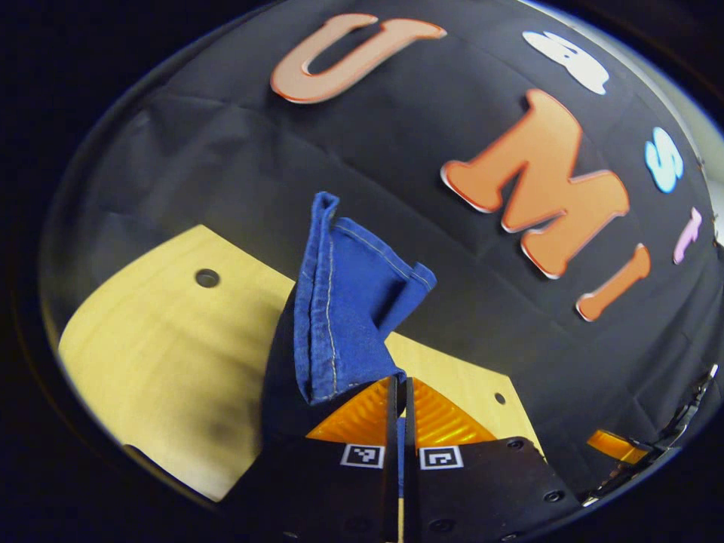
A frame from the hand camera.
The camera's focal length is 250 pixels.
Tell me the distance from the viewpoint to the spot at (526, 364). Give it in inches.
I'd say 24.0 in.
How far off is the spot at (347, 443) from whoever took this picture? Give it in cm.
The camera is 6.4 cm from the spot at (347, 443).
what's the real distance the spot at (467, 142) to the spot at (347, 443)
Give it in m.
Roughly 0.487 m.
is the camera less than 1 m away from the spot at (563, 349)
Yes
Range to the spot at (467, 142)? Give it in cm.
35.4 cm or so.
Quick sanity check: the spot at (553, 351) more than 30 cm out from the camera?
Yes
